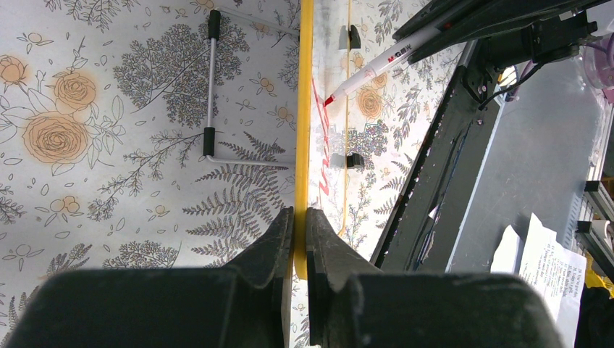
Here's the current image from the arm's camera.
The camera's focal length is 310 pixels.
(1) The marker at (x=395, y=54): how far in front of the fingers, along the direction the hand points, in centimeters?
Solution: Around 9.1 cm
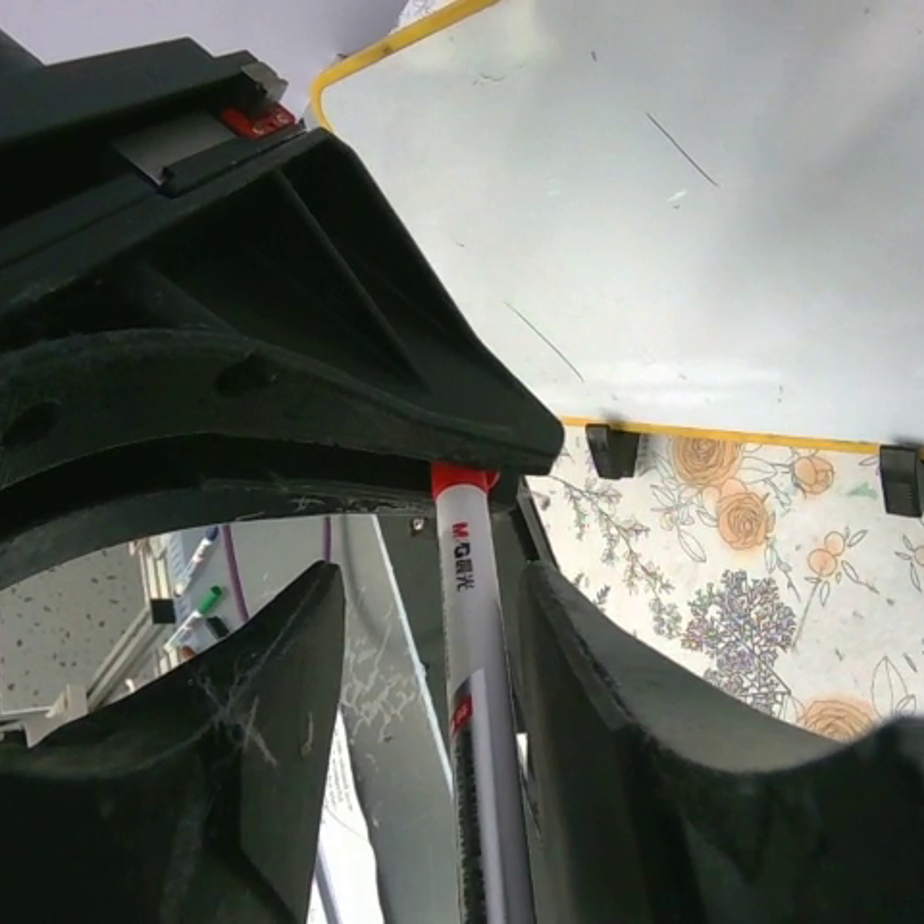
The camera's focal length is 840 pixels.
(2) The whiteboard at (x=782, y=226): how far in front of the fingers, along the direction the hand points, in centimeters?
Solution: Around 15.5 cm
